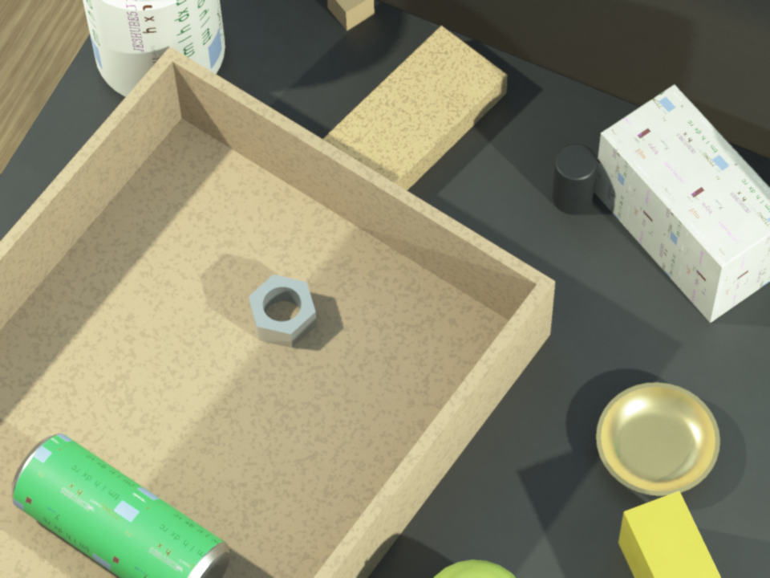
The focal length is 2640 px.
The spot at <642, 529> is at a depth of 1.6m.
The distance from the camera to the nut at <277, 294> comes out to 1.7m.
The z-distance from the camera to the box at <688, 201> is 1.7m.
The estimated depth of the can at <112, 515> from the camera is 1.6m.
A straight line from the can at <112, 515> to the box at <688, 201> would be 0.4m long.
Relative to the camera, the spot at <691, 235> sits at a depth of 1.6m.
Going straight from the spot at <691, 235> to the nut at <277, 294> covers 0.3m.
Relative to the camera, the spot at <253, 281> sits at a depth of 1.7m.
